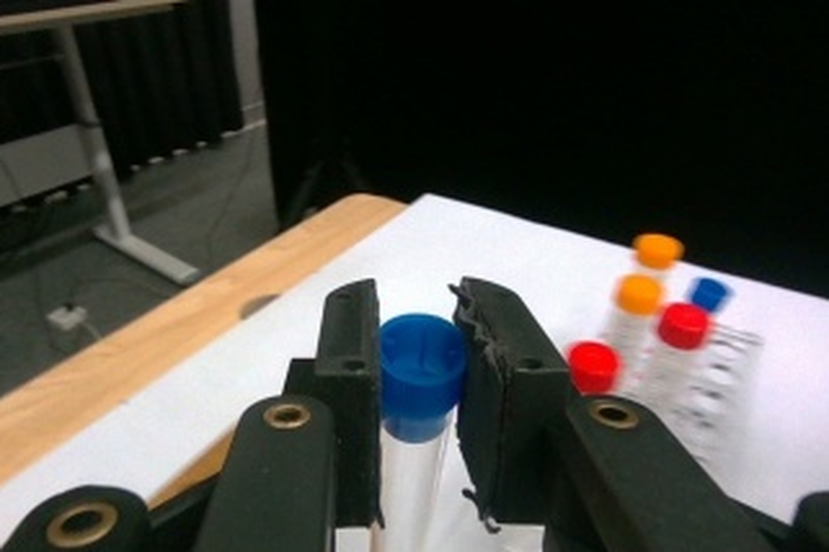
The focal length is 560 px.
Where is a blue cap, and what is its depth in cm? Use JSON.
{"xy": [422, 349], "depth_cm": 9.9}
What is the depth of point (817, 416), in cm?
35.5
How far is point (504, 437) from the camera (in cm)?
7.9
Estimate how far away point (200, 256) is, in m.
1.766
